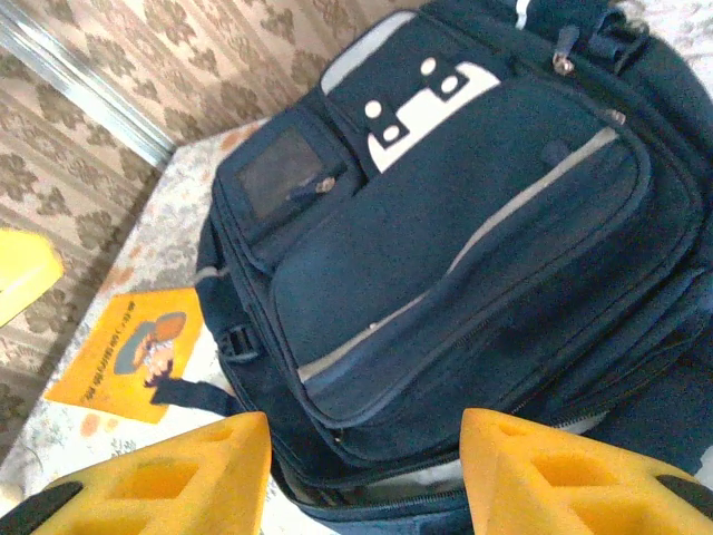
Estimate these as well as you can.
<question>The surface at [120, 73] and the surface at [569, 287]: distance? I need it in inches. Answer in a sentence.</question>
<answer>The segment joining the surface at [120, 73] and the surface at [569, 287] has a length of 27.8 inches.</answer>
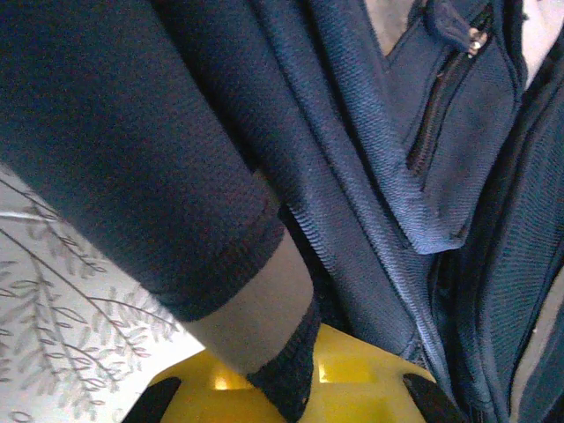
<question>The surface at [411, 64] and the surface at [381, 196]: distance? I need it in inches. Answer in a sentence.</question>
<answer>The segment joining the surface at [411, 64] and the surface at [381, 196] has a length of 2.8 inches.</answer>
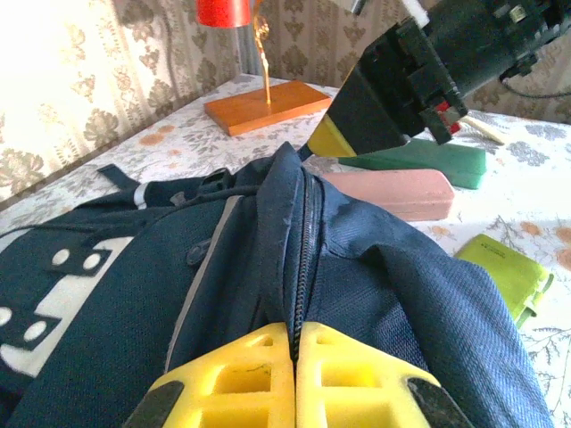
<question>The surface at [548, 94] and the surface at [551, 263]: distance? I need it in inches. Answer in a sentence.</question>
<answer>The segment joining the surface at [548, 94] and the surface at [551, 263] has a length of 16.3 inches.</answer>
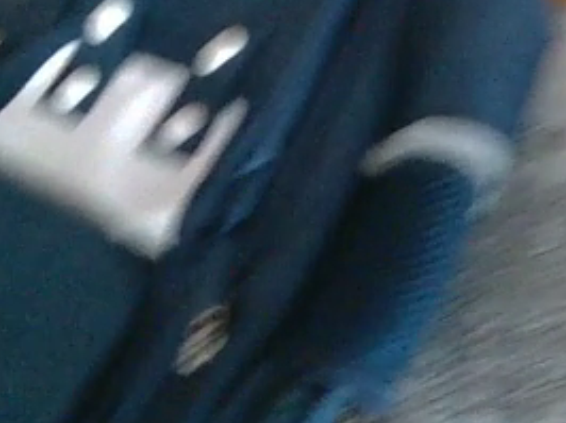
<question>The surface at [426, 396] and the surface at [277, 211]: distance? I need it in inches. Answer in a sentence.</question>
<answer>The segment joining the surface at [426, 396] and the surface at [277, 211] has a length of 3.0 inches.</answer>
